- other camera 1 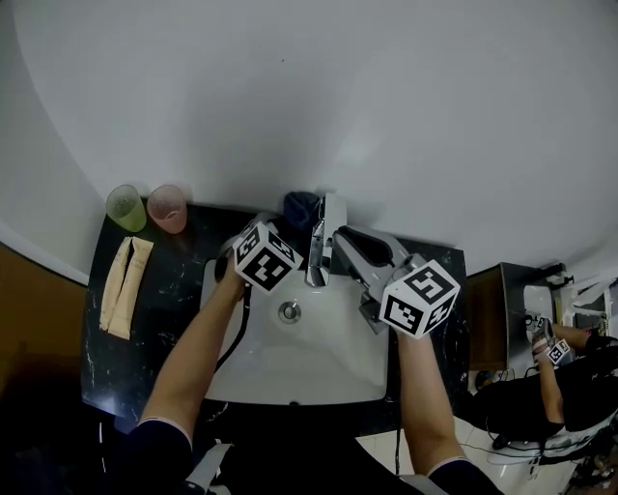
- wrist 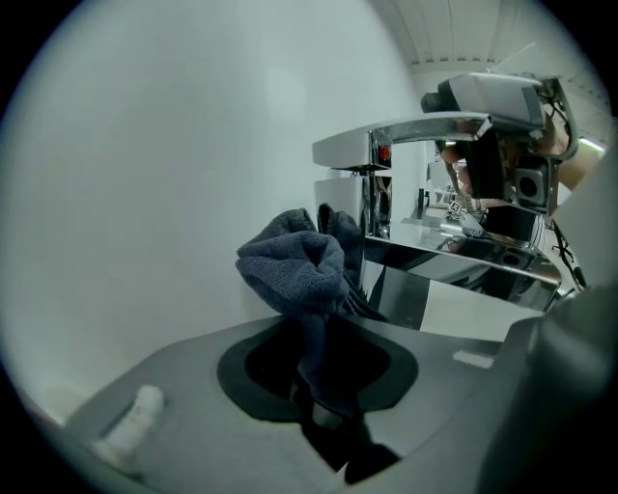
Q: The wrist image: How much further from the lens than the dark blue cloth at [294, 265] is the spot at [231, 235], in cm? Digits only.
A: 2.1
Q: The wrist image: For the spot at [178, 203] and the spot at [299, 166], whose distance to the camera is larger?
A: spot at [299, 166]
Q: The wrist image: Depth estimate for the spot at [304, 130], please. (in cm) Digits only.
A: 13.4
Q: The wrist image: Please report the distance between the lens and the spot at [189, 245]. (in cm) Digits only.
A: 8.8
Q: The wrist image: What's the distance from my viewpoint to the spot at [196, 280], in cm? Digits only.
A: 9.5
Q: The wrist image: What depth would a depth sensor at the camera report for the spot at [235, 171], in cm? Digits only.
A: 9.8
